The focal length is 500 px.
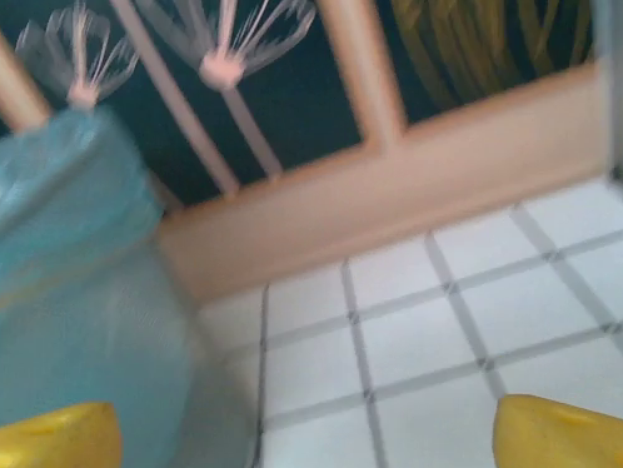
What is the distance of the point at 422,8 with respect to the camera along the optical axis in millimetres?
486

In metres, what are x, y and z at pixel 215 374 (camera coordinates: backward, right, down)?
(-0.389, -0.076, 0.112)

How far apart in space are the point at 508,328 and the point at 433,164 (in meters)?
0.218

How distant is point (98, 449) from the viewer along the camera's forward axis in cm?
8.2

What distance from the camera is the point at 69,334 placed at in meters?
0.248

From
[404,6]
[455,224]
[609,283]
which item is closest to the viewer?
[609,283]

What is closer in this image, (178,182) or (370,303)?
(370,303)

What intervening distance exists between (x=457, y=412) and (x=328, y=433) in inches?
4.09

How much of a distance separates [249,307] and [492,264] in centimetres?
27.0

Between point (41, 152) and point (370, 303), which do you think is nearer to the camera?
point (41, 152)

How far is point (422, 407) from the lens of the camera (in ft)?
1.284

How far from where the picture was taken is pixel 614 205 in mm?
499

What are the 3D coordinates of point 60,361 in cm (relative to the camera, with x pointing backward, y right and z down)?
(-24.5, -12.8, 6.5)

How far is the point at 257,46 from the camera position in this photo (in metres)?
0.495

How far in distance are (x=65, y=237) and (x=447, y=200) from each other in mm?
458

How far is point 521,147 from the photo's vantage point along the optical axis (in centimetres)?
56.6

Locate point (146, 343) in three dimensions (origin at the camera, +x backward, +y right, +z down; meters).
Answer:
(-0.301, -0.102, 0.068)

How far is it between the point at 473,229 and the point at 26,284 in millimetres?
451

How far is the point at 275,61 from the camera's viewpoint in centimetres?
50.4

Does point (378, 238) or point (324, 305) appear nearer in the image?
point (324, 305)

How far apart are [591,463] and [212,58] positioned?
49.9 cm

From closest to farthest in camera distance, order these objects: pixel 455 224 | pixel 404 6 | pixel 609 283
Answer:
pixel 609 283
pixel 404 6
pixel 455 224

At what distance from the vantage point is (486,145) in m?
0.563
